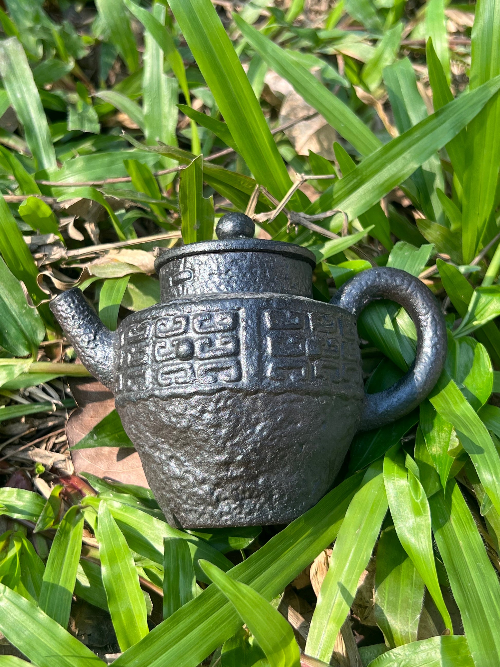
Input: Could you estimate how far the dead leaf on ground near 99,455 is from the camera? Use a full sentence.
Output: From where the picture was taken, the dead leaf on ground near 99,455 is about 279 millimeters away.
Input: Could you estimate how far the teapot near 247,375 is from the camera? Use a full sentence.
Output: From where the picture was taken, the teapot near 247,375 is about 221 millimeters away.
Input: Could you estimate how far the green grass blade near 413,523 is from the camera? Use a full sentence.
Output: From where the picture was taken, the green grass blade near 413,523 is about 231 millimeters away.
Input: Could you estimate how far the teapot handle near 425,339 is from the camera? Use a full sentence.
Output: From where the picture was taken, the teapot handle near 425,339 is about 245 millimeters away.
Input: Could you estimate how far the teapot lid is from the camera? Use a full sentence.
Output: From where the picture was taken, the teapot lid is about 237 millimeters away.
